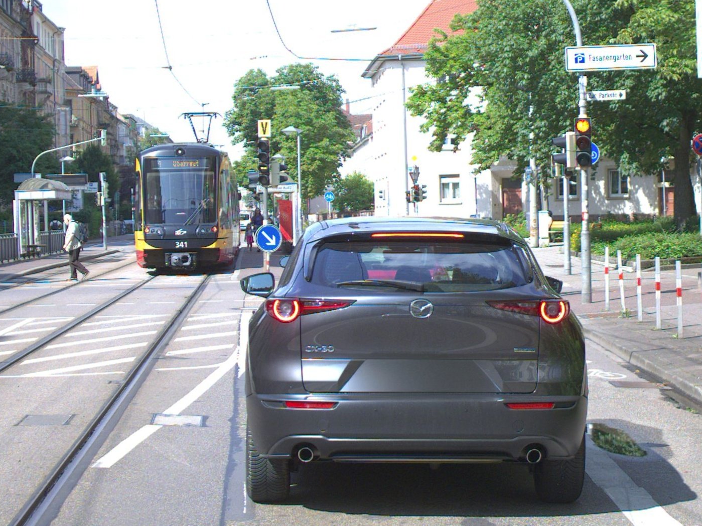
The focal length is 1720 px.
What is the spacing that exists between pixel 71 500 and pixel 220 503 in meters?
0.80

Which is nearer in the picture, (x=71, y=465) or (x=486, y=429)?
(x=486, y=429)

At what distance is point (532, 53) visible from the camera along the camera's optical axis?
48.4 meters

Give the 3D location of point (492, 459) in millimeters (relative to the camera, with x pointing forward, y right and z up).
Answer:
(8469, 697, -963)

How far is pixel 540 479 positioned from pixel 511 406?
0.76 m

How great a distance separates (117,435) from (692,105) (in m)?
36.7

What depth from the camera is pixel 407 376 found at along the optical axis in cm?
857

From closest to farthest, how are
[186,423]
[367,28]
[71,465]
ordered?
[71,465]
[186,423]
[367,28]

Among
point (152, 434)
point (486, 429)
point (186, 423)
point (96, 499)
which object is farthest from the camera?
point (186, 423)

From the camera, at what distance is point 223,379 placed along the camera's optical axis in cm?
1613

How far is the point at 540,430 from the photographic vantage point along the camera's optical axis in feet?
27.6

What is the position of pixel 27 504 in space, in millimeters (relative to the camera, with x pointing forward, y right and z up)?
(9180, -1716, -1274)

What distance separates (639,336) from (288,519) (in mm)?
12521

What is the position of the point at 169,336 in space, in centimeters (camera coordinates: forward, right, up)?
(2159, -227, -92)

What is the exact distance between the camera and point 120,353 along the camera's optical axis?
63.6ft

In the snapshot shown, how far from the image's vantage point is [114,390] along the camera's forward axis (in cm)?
1512

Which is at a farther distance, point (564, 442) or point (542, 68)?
point (542, 68)

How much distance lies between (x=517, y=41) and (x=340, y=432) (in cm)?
4063

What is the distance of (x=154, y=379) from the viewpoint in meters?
15.9

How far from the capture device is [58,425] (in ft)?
41.1

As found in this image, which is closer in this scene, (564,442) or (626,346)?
(564,442)

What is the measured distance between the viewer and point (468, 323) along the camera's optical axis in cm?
844

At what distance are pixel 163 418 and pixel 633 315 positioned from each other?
484 inches
